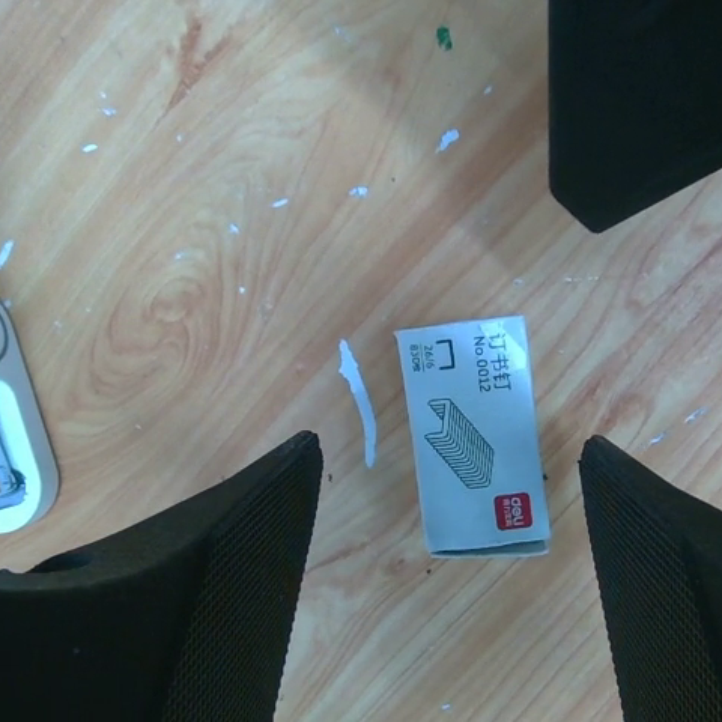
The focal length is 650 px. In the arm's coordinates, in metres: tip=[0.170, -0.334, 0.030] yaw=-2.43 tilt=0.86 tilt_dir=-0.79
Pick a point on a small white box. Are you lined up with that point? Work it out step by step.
Small white box: pixel (465, 360)
Where the gripper would land, going straight down: (451, 445)
Gap right in the picture ≈ 0.003 m
Gap up in the picture ≈ 0.020 m
Picture right, in the arm's axes = (cos(yaw), sin(yaw)) = (cos(-2.43), sin(-2.43)) = (-0.757, -0.653)
Picture up, in the arm's axes = (-sin(yaw), cos(yaw)) = (0.653, -0.757)
Move = gap right × picture right + gap up × picture up = 0.003 × (-0.757, -0.653) + 0.020 × (0.653, -0.757) = (0.011, -0.017) m
Goal = tip + move = (0.170, -0.334) + (0.011, -0.017) = (0.181, -0.351) m
Distance to move = √(0.011² + (-0.017)²) = 0.02025 m
Lined up (within 0.02 m)? 0.02025 ≥ 0.02, so no
